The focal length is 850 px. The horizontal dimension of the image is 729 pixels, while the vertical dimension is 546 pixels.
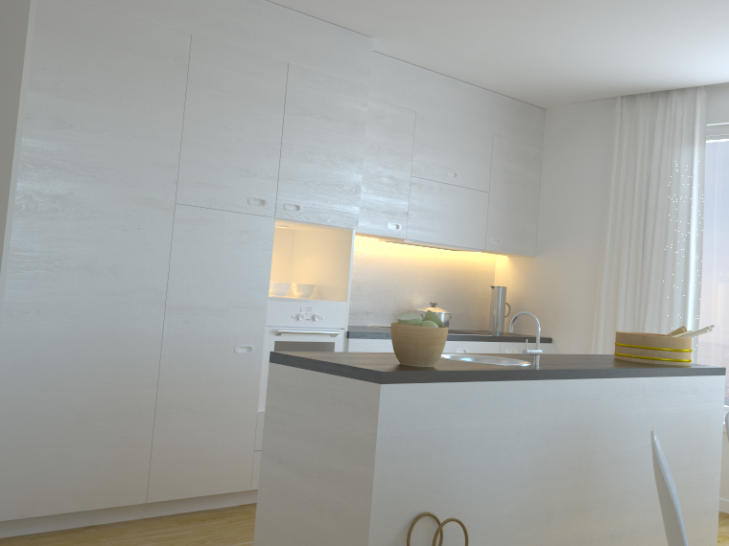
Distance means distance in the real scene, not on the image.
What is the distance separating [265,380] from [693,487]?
2222mm

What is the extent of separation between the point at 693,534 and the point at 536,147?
3235mm

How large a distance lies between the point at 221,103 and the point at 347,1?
2.82 ft

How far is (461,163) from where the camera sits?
588 centimetres

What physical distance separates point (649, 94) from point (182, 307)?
3.55 m

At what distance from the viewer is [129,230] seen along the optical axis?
159 inches

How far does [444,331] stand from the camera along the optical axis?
2.98 meters

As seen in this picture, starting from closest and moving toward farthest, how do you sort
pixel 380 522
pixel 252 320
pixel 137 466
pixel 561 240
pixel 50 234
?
pixel 380 522, pixel 50 234, pixel 137 466, pixel 252 320, pixel 561 240

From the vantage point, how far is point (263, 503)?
310 centimetres

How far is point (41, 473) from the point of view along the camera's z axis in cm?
382

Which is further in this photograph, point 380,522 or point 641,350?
point 641,350

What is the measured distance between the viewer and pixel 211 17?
4.28m

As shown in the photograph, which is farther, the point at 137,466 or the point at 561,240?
the point at 561,240

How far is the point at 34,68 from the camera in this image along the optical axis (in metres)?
3.70

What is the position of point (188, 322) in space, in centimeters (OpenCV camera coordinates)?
(-88, 24, 427)

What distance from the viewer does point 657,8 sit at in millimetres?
4105

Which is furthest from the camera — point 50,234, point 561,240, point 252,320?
point 561,240

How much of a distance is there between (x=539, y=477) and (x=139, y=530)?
1940mm

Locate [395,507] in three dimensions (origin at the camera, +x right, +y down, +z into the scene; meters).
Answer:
(0.10, 0.75, 2.75)

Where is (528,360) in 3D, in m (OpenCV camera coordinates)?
(0.71, 0.38, 3.68)

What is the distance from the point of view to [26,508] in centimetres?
378

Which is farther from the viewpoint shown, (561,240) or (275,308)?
(561,240)

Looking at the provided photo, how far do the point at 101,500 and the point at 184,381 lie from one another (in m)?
0.66
